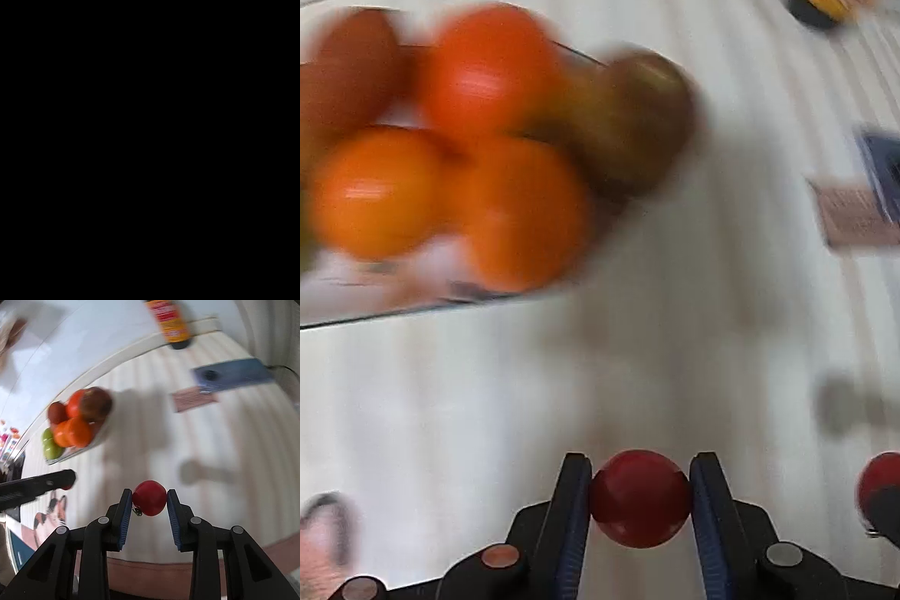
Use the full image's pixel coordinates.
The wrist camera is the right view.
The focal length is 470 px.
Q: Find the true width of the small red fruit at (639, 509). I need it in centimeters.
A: 2.6 centimeters
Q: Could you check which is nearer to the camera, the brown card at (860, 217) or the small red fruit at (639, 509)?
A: It's the small red fruit.
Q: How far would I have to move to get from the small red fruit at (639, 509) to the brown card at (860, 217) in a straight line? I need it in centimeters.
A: 26.6 centimeters or so.
